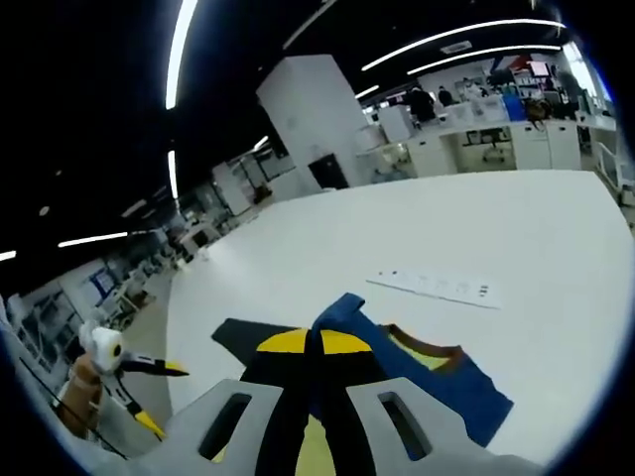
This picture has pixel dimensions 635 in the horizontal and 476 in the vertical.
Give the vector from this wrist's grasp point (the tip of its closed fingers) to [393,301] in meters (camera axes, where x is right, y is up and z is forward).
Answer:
(0.136, -0.064, 0.231)

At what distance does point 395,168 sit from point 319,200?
1799 millimetres

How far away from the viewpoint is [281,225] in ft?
3.84

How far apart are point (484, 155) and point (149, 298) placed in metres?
8.25

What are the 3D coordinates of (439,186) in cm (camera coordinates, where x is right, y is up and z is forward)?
(46.2, 18.9, 66.2)

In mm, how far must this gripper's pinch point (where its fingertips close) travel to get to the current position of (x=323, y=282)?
398

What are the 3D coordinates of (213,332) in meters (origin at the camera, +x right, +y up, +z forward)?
(-0.297, -0.281, 0.527)

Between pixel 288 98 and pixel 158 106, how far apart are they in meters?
2.04

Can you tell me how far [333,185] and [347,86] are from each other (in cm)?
182.9

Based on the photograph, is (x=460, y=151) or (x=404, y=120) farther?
(x=460, y=151)

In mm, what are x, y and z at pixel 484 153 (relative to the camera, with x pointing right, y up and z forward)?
(2992, 1487, 2545)

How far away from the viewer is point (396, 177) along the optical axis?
2.47m

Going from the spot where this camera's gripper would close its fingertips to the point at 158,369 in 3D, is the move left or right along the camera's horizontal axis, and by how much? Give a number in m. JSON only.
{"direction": "left", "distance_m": 0.292}

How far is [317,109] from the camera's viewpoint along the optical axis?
8.402 feet

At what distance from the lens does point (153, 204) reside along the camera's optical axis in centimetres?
445.4

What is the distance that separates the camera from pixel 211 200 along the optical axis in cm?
529.9

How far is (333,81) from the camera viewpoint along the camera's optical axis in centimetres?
264.7

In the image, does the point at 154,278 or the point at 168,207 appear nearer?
the point at 154,278

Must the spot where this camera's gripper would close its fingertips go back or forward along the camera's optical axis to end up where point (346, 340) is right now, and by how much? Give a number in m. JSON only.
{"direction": "back", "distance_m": 0.033}

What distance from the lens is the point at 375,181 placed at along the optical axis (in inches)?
110.11

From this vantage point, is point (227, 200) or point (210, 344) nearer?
point (210, 344)

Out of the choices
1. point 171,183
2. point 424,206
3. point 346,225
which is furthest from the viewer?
point 171,183

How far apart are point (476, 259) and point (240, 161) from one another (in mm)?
6153

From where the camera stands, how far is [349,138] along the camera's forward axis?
2807mm

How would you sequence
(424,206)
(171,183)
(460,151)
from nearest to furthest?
(424,206), (460,151), (171,183)

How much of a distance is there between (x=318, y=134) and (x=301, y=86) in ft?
2.54

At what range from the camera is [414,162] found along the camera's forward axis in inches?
78.12
